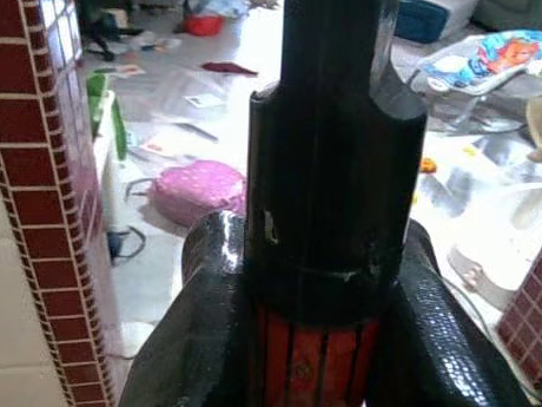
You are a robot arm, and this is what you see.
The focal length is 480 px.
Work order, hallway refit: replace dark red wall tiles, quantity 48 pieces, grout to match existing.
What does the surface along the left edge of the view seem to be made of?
It seems to be made of small dark red tiles with pale grout lines between them.
how far is the spot seen at [308, 406] from the spot at pixel [219, 262] in real life
A rough figure will do.
1 inch
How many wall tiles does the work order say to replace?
The work order calls for 48 pieces to be replaced.
Give the 3D distance separating the spot at pixel [474, 235] and the spot at pixel [50, 387]. A rough figure will do.
41 inches
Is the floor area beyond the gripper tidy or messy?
It is messy, with many items lying around on it.
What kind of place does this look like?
It looks like a cluttered room in a home, seen through a tiled opening, with things scattered over a pale, shiny floor.
